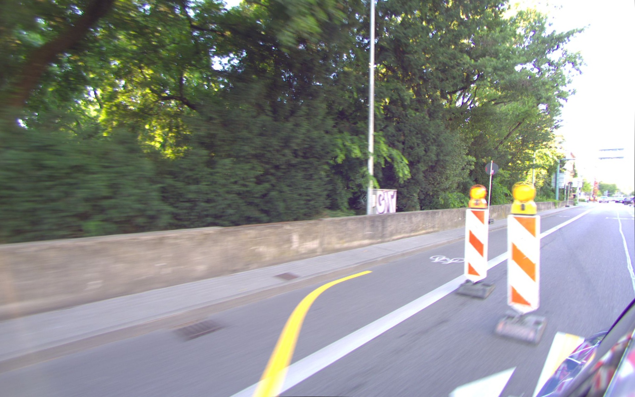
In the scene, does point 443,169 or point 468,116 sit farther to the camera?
point 468,116

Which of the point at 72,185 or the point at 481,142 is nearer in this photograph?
the point at 72,185

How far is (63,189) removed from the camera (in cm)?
484

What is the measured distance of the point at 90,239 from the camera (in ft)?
13.6

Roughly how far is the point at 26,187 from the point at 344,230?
584cm

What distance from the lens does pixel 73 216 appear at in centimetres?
486

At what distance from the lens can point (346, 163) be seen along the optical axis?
35.8 ft

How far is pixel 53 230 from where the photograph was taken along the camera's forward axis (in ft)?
15.6

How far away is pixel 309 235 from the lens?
7.03 meters

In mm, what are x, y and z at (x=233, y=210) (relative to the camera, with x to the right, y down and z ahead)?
(-1801, 353, 7402)

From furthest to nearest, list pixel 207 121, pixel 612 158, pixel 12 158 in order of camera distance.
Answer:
1. pixel 612 158
2. pixel 207 121
3. pixel 12 158

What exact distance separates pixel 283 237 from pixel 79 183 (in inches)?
137

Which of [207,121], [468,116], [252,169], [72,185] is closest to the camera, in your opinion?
[72,185]

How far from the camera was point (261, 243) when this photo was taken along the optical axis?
20.0 ft

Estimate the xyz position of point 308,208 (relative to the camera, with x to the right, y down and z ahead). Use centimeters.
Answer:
(-13, 37, 926)

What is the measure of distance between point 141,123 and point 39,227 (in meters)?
14.3

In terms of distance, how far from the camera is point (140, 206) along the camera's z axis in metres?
5.42

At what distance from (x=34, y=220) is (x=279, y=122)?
5336 mm

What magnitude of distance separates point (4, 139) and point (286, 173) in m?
5.37

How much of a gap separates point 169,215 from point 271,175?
291 cm

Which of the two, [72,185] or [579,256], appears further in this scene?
[579,256]

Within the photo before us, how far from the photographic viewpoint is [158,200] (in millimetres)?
5496

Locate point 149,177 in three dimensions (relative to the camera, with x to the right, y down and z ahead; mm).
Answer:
(-3043, -315, 6095)
